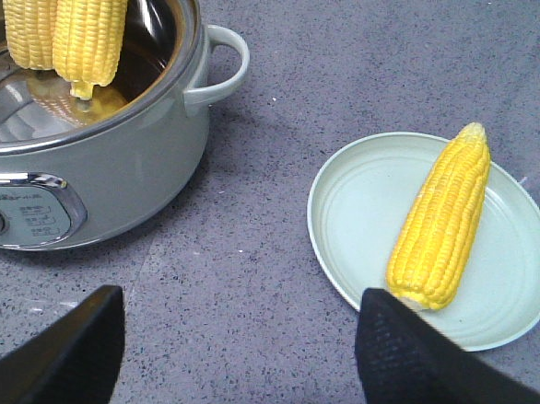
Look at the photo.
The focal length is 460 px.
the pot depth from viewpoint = 26.5 centimetres
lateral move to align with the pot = 10.8 centimetres to the left
